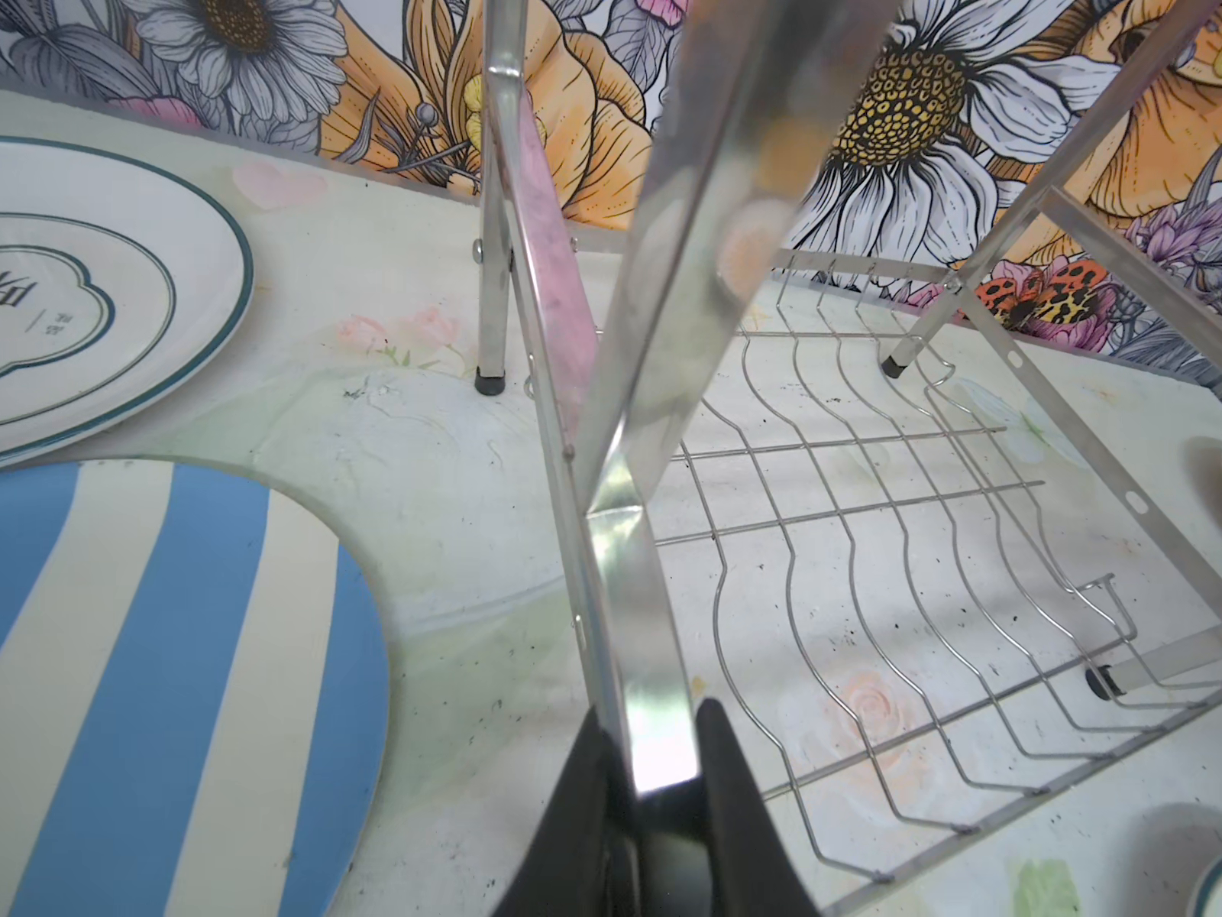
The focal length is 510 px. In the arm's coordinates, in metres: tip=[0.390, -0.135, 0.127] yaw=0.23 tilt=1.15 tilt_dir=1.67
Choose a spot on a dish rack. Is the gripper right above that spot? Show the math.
Dish rack: at (845, 523)
Going straight down, the gripper lands at: (660, 735)
Gap right in the picture ~ 0.146 m
Gap up in the picture ~ 0.130 m
Picture right, in the arm's axes = (cos(yaw), sin(yaw)) = (cos(0.23), sin(0.23)) = (0.974, 0.228)
Picture up, in the arm's axes = (-sin(yaw), cos(yaw)) = (-0.228, 0.974)
Move = gap right * picture right + gap up * picture up = 0.146 * (0.974, 0.228) + 0.130 * (-0.228, 0.974) = (0.113, 0.160) m
Target = tip + move = (0.390, -0.135) + (0.113, 0.160) = (0.503, 0.025) m
Length of the move = sqrt(0.113**2 + 0.160**2) = 0.196 m
Lined up (within 0.02 m)? 0.196 >= 0.02, so no
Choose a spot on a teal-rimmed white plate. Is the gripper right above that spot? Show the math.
Teal-rimmed white plate: at (97, 262)
Going straight down, the gripper lands at: (660, 735)
Gap right in the picture ~ -0.252 m
Gap up in the picture ~ 0.201 m
Picture right, in the arm's axes = (cos(yaw), sin(yaw)) = (cos(0.23), sin(0.23)) = (0.974, 0.228)
Picture up, in the arm's axes = (-sin(yaw), cos(yaw)) = (-0.228, 0.974)
Move = gap right * picture right + gap up * picture up = -0.252 * (0.974, 0.228) + 0.201 * (-0.228, 0.974) = (-0.291, 0.138) m
Target = tip + move = (0.390, -0.135) + (-0.291, 0.138) = (0.099, 0.003) m
Length of the move = sqrt((-0.291)**2 + 0.138**2) = 0.322 m
Lined up (within 0.02 m)? 0.322 >= 0.02, so no
